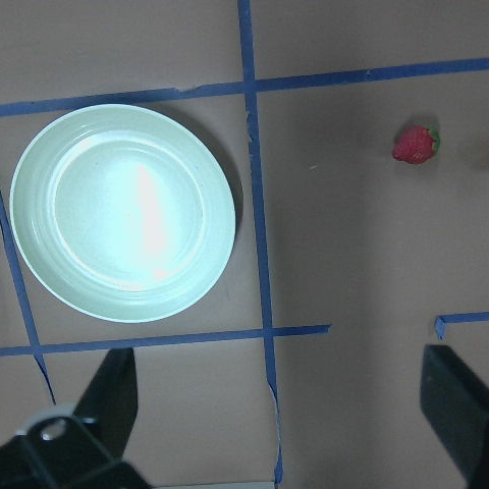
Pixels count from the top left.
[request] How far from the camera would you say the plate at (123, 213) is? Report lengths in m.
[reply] 0.43 m.
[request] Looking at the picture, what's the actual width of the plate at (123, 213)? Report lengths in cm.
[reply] Around 20 cm across.
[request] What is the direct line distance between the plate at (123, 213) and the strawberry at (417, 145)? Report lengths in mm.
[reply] 260 mm
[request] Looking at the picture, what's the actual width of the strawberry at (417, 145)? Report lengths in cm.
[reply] Roughly 3 cm.
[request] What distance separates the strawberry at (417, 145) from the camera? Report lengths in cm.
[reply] The camera is 39 cm from the strawberry at (417, 145).
